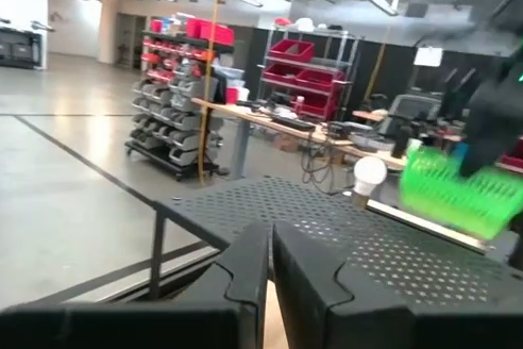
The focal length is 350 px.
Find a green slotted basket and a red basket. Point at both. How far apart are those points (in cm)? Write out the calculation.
Green slotted basket: at (476, 202), depth ≈ 45.0 cm
Red basket: at (290, 49), depth ≈ 504.6 cm
Difference in the image plane ≈ 197.7 cm
Depth difference = 504.6 − 45.0 = 459.6 cm
Distance = √(difference in the image plane² + depth difference²) = √(197.7² + 459.6²) = 500.3 cm
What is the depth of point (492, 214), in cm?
44.3
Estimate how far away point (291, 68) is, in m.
5.112
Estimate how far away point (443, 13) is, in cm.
425.5
